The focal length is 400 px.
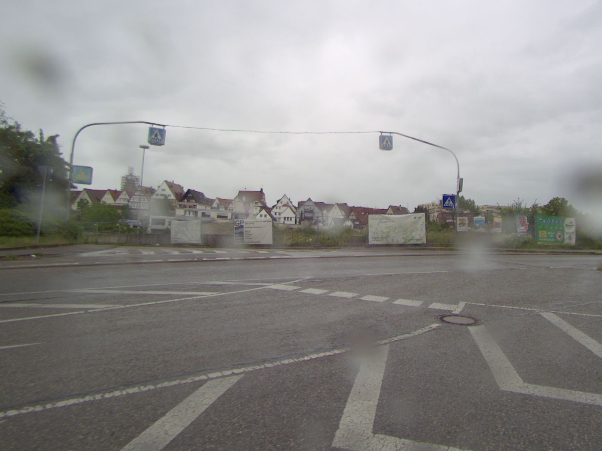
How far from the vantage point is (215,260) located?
12955 mm

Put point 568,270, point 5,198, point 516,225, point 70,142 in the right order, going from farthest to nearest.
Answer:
point 516,225
point 5,198
point 70,142
point 568,270

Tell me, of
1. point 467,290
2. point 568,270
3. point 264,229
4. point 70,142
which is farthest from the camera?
point 264,229

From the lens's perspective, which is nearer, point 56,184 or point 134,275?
point 134,275

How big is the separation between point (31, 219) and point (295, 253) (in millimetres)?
11519

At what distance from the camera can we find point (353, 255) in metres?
15.0

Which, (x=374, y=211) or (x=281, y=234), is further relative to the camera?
(x=281, y=234)

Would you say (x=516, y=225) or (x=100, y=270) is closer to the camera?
(x=100, y=270)

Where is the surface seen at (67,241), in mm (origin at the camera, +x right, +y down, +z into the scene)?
(-10597, 689, 18760)

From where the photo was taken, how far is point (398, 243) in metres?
24.0

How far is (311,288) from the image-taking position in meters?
8.36

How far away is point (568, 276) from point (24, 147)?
25.7m

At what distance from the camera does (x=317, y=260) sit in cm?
1290

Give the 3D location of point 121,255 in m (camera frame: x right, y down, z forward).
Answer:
(-6.08, 0.97, 13.90)

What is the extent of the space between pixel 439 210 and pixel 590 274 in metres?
13.3

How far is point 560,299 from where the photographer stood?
294 inches

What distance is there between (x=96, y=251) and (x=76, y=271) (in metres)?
5.46

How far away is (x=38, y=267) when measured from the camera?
10.8m

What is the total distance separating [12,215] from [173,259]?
29.0 feet

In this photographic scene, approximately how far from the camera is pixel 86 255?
13.8 m

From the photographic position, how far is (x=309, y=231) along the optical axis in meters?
30.7

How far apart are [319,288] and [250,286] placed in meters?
1.52

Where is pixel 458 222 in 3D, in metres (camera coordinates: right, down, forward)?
(9.38, -0.20, 23.42)
